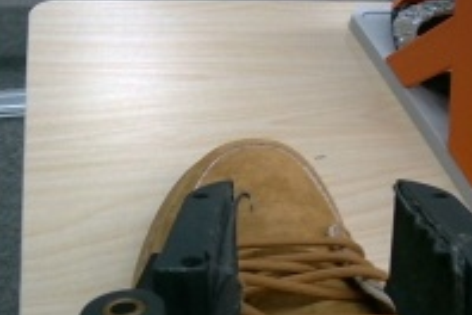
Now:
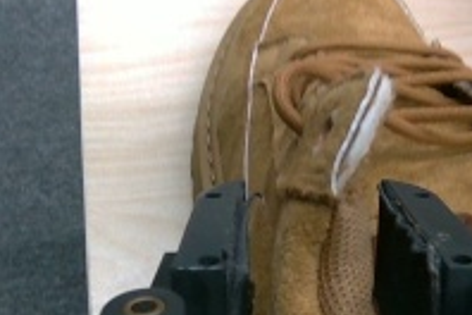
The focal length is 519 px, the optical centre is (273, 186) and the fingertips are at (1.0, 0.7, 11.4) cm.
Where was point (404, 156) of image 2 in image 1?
out of view
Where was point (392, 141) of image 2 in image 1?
out of view
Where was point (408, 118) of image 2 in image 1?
out of view
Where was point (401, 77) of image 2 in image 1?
[297, 275]
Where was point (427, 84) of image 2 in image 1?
[323, 278]
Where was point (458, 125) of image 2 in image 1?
out of view
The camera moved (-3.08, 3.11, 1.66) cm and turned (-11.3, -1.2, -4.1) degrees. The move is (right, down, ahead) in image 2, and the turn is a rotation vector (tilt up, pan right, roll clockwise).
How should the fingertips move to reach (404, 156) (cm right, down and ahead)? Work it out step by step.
Same point in image 1: out of view, so can't triangulate
Estimated depth ≈ 15.4 cm
Right of the camera = (x - centre x) * depth / focal length = (404 - 273) * 15.4 / 519 = 3.9 cm
Down from the camera = (y - centre y) * depth / focal length = (156 - 186) * 15.4 / 519 = -0.9 cm
Offset = (right, down, depth) - fingertips = (3.9, -0.9, 15.4) - (1.0, 0.7, 11.4) = (2.9, -1.6, 4.0) cm
Is that point where the fingertips would close? no
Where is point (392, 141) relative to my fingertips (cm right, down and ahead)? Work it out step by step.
Same point in image 1: out of view, so can't triangulate
Estimated depth ≈ 15.2 cm
Right of the camera = (x - centre x) * depth / focal length = (392 - 273) * 15.2 / 519 = 3.5 cm
Down from the camera = (y - centre y) * depth / focal length = (141 - 186) * 15.2 / 519 = -1.3 cm
Offset = (right, down, depth) - fingertips = (3.5, -1.3, 15.2) - (1.0, 0.7, 11.4) = (2.5, -2.0, 3.8) cm
Is that point where the fingertips would close? no
